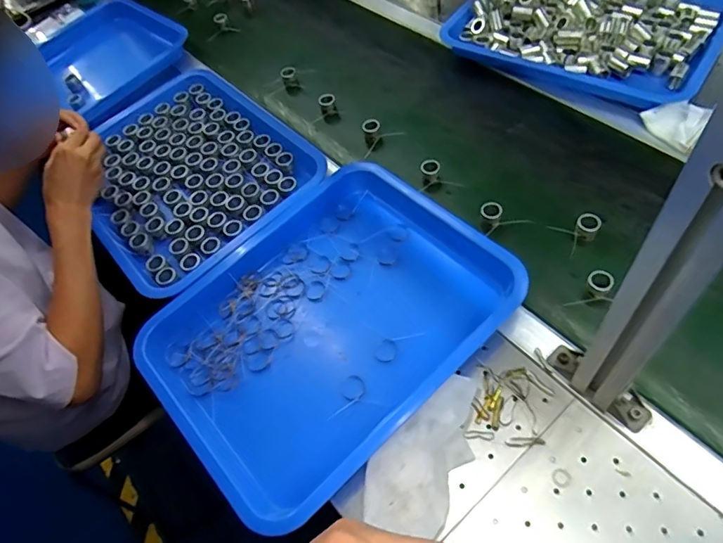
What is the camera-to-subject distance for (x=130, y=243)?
2.165 ft

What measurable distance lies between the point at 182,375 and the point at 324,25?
673mm

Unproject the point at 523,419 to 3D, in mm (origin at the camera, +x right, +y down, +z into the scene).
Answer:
(159, 145, 490)

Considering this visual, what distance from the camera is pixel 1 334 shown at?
20.29 inches

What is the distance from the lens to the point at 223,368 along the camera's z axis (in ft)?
1.844

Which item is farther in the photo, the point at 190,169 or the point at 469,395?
the point at 190,169

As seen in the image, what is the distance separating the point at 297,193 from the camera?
0.651 meters

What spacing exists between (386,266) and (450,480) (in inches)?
9.68

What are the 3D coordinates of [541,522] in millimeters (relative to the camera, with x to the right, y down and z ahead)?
(159, 223, 443)

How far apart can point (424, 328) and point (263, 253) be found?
223mm

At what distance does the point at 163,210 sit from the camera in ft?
2.241

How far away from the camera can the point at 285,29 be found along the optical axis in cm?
93.6

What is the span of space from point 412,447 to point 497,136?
0.449 m

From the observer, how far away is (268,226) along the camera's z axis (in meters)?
0.629

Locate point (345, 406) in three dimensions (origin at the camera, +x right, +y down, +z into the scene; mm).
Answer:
(-17, 141, 524)

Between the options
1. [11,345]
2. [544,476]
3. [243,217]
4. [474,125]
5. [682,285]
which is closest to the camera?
[682,285]

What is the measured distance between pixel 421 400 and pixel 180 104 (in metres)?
0.604

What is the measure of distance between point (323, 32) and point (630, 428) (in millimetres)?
787

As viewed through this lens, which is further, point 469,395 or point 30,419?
point 30,419

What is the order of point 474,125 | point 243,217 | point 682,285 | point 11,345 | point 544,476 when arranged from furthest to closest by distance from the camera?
point 474,125 → point 243,217 → point 11,345 → point 544,476 → point 682,285

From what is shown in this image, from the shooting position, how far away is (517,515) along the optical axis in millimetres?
451

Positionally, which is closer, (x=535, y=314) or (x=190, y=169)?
(x=535, y=314)

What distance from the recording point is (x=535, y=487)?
460mm
